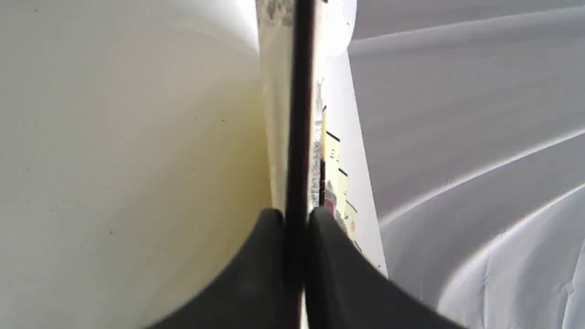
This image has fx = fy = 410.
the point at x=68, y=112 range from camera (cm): 17.1
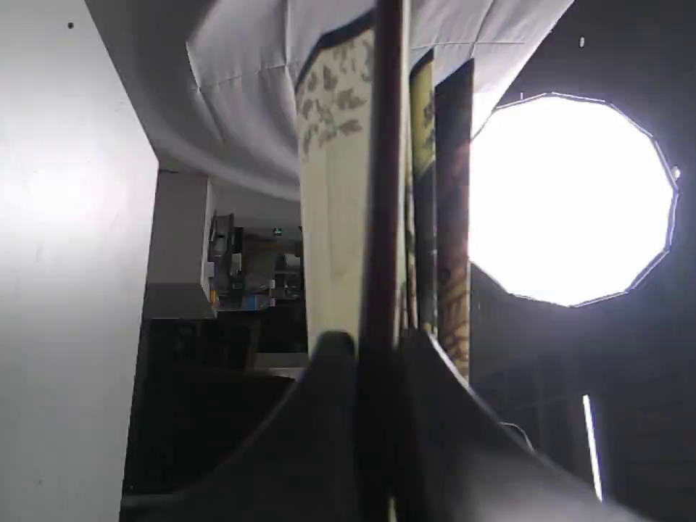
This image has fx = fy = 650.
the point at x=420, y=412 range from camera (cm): 8.7
